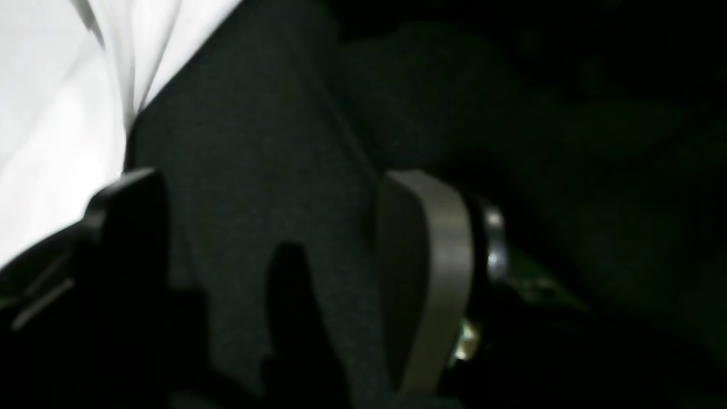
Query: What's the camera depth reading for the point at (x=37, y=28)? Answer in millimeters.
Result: 235 millimetres
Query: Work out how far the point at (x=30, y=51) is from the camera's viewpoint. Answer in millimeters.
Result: 231 millimetres
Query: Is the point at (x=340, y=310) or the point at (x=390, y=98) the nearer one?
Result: the point at (x=340, y=310)
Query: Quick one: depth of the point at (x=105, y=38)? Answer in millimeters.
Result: 220 millimetres
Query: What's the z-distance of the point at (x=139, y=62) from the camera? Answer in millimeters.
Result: 226 millimetres
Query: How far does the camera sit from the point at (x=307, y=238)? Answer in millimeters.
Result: 213 millimetres
